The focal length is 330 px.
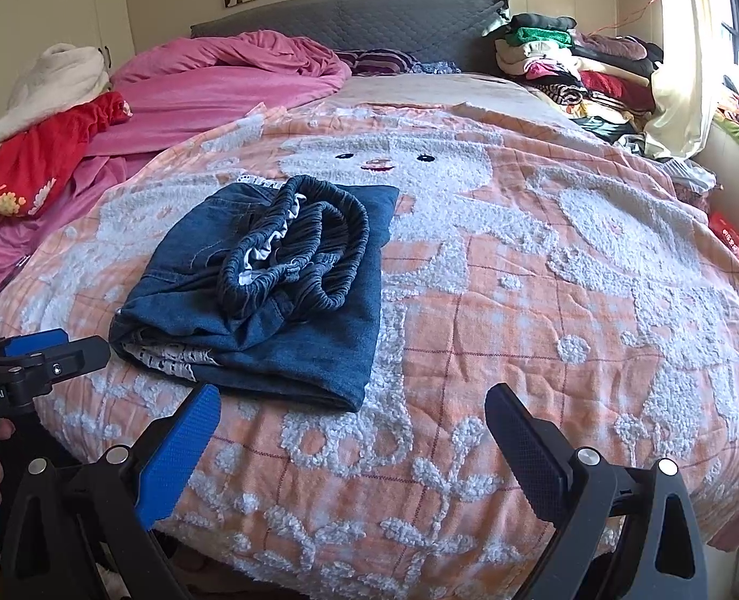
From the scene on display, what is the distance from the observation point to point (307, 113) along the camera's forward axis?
0.692 meters

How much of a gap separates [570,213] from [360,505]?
319mm

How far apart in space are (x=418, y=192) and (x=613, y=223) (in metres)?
0.224

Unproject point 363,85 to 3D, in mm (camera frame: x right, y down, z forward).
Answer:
(-13, -890, 1163)

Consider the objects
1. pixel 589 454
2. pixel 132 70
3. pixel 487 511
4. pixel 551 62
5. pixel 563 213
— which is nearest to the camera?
pixel 589 454

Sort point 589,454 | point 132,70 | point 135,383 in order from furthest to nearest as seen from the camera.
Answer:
point 132,70
point 135,383
point 589,454

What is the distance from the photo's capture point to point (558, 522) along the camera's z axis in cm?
5.6

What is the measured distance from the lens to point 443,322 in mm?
208

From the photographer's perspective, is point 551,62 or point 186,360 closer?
point 186,360

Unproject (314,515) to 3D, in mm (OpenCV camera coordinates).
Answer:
(-28, 115, 148)

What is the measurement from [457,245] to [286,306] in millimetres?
148

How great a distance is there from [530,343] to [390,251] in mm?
129

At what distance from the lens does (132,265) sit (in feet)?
0.921

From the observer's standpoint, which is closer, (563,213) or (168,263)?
(168,263)

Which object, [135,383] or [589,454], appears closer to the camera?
[589,454]

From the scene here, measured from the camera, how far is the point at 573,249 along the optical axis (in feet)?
0.824

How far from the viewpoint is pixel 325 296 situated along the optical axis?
17.9cm

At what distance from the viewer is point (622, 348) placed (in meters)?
0.174

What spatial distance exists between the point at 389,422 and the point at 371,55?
1917mm

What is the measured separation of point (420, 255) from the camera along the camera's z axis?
9.95 inches

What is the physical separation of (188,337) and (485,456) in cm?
17.8

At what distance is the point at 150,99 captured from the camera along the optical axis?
526 millimetres

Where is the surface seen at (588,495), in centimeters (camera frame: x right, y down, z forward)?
(4.9, 4.3, 5.1)
